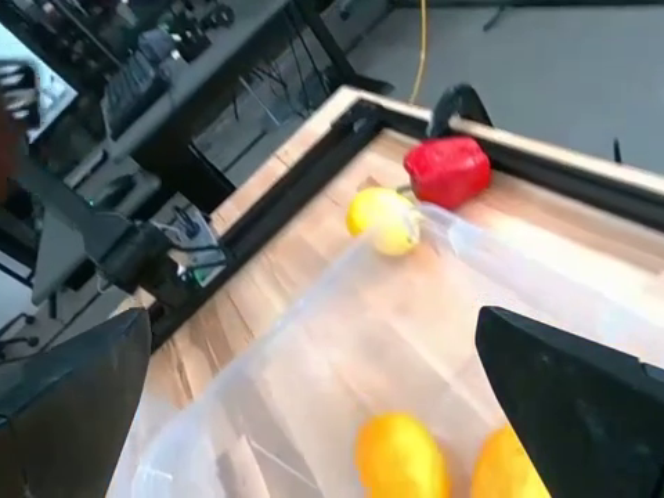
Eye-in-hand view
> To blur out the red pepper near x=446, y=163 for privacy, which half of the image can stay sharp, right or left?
left
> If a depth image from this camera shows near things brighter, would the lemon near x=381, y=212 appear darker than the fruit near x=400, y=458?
yes
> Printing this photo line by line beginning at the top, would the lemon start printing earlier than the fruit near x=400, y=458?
yes
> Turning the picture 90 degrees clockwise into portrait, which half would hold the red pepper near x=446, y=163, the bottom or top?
bottom
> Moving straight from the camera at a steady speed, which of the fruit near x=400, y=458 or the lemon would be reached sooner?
the fruit
